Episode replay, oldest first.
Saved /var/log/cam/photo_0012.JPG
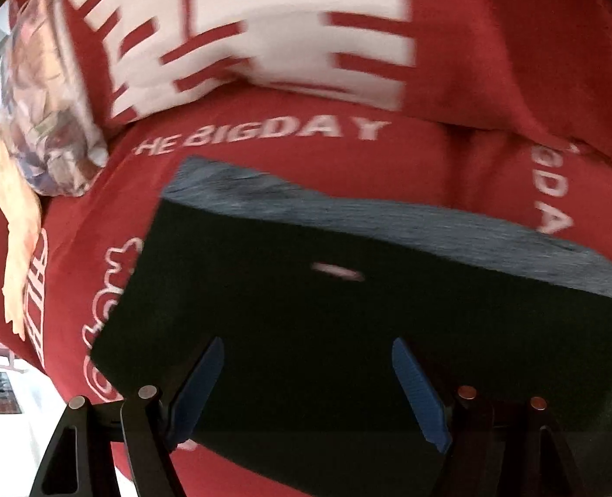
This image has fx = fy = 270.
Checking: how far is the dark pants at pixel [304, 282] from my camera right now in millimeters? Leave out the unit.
153
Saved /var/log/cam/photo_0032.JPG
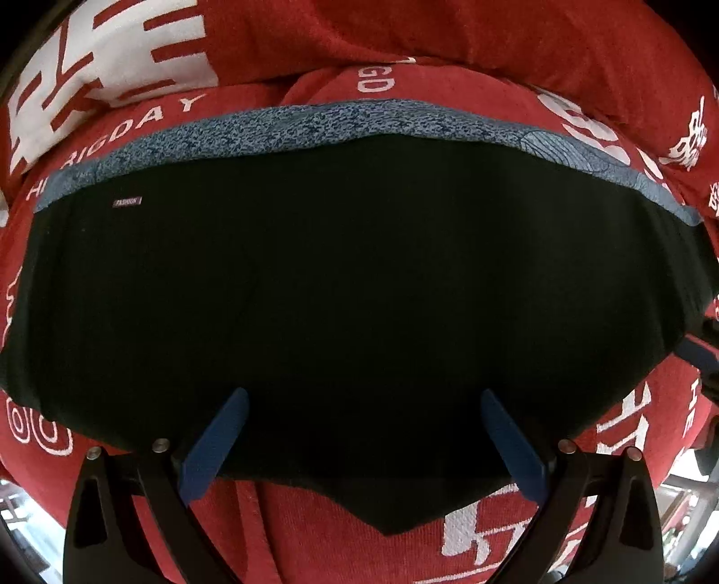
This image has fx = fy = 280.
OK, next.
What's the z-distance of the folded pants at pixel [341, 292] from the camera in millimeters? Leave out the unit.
116
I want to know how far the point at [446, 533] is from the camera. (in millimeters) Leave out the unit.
106
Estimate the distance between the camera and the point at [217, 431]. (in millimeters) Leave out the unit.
81
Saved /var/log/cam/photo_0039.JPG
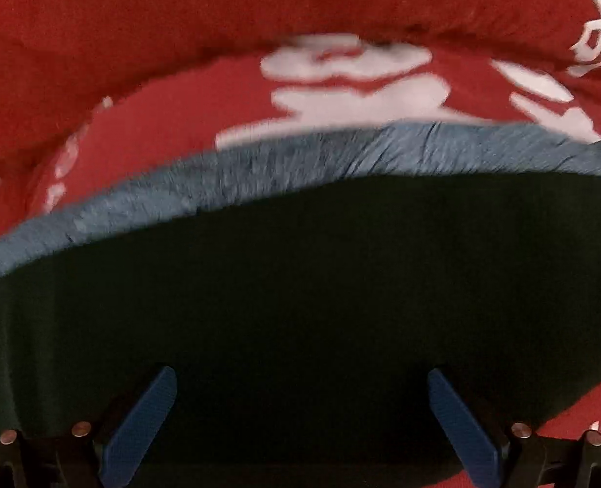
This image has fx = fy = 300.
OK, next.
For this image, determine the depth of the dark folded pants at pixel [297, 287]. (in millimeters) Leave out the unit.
119
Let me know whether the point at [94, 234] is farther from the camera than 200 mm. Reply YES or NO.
NO
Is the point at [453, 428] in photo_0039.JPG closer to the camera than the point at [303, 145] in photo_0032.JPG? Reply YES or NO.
YES
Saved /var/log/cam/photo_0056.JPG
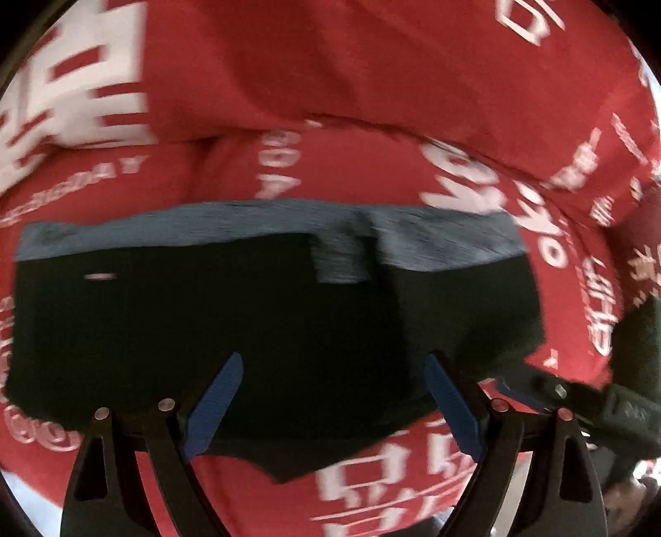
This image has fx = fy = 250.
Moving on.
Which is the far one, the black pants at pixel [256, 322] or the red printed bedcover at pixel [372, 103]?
red printed bedcover
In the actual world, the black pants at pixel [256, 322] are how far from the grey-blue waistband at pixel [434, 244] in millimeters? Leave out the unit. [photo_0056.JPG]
163
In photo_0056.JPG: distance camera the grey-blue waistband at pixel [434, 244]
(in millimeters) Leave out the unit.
216
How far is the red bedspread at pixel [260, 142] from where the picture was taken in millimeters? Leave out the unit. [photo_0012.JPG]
227
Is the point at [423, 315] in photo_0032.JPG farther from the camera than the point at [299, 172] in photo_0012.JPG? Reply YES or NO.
NO
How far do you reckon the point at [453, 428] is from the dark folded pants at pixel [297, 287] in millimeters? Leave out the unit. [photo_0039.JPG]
80
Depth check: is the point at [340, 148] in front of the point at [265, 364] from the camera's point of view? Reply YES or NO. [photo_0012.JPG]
NO
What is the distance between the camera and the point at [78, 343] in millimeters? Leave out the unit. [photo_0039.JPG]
122
